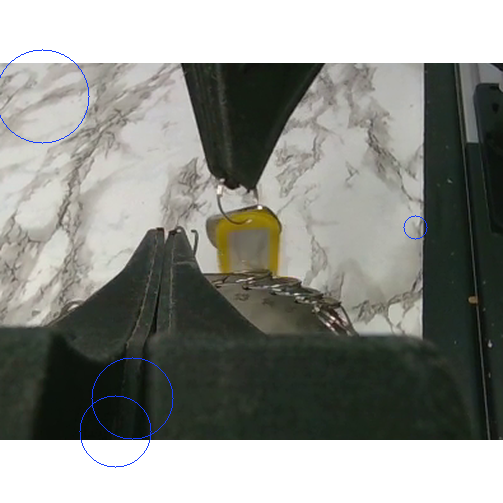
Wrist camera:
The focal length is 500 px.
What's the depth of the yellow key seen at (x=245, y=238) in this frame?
Around 16.6cm.

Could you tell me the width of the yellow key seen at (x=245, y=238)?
Around 2.5cm.

